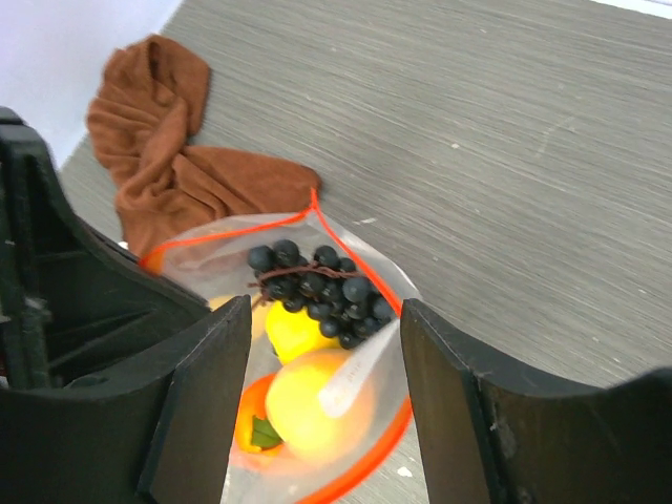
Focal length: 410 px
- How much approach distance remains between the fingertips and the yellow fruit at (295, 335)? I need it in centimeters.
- 7.1 centimeters
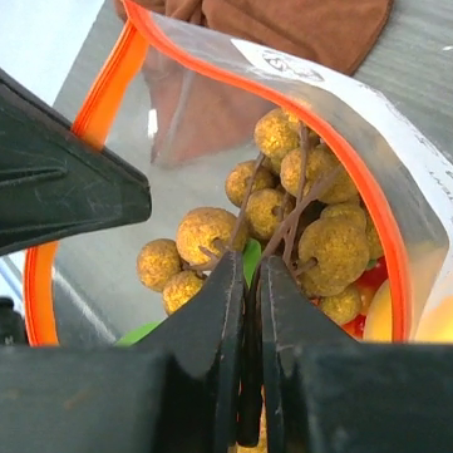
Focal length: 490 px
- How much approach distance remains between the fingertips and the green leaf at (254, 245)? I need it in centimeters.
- 2.4 centimeters
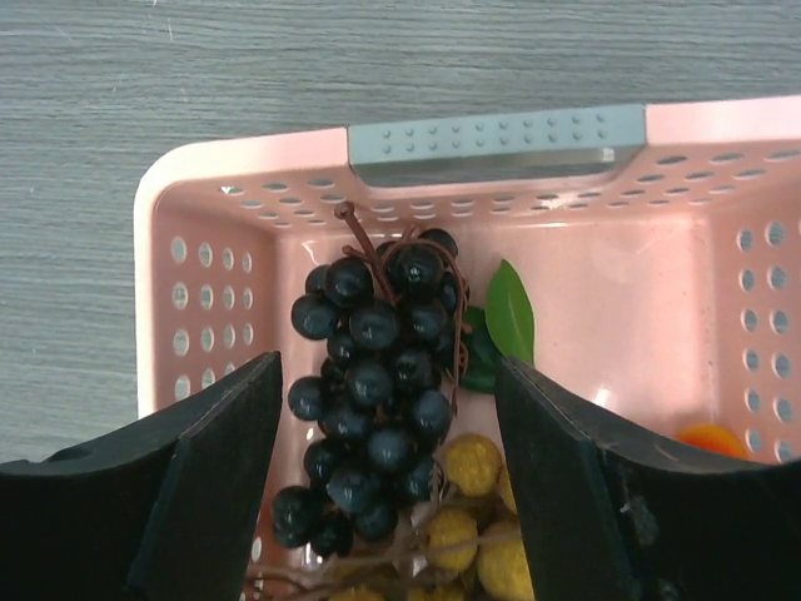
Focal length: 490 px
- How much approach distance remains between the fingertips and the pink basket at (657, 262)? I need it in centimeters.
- 6.1 centimeters
